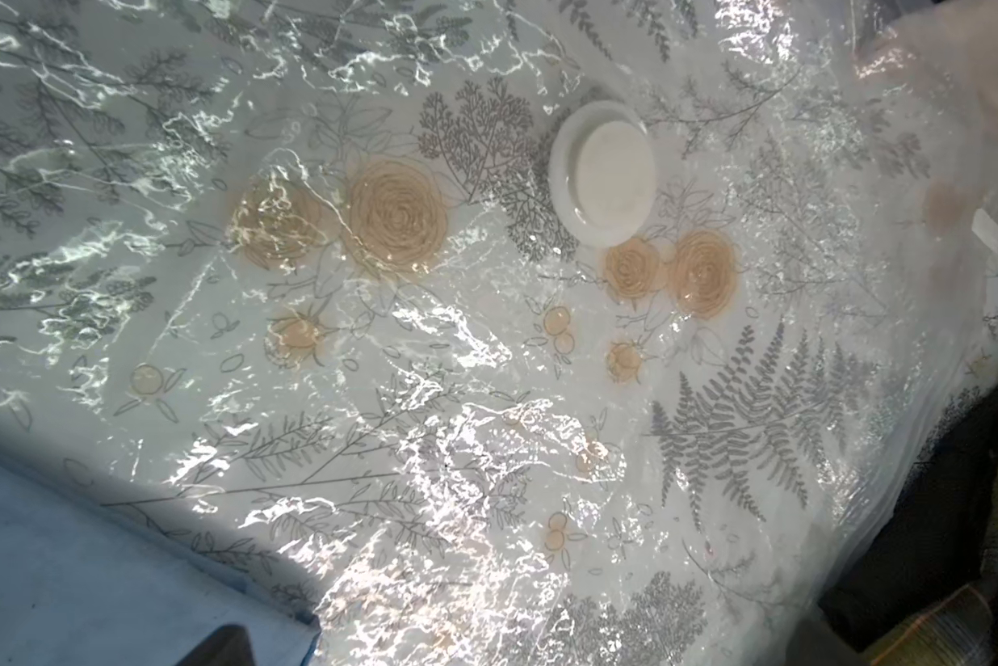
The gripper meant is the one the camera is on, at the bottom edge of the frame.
Left or right of the gripper: the crinkled vacuum bag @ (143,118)? -> left
With 20 cm more along my pointing direction, would I still be short of the crinkled vacuum bag? -> no
How big a vertical shift, in the end effector's frame, aims the gripper at the crinkled vacuum bag? -> 6.8 cm up
